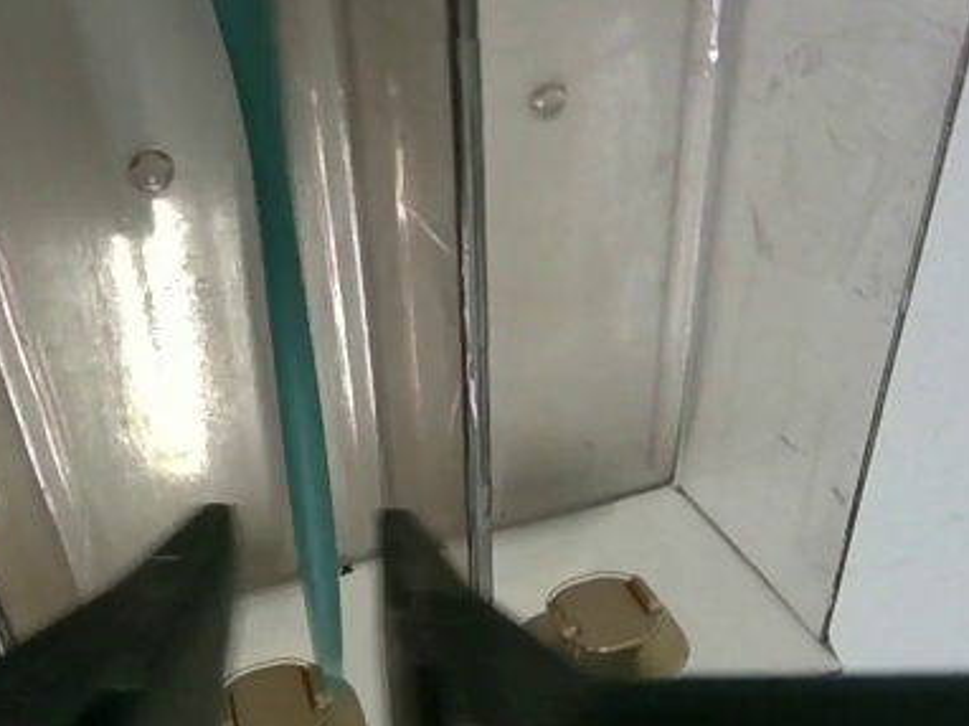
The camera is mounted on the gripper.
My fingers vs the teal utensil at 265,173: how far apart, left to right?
Left: 8 millimetres
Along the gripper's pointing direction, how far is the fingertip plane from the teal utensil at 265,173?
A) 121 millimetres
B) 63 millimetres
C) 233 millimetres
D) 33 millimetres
B
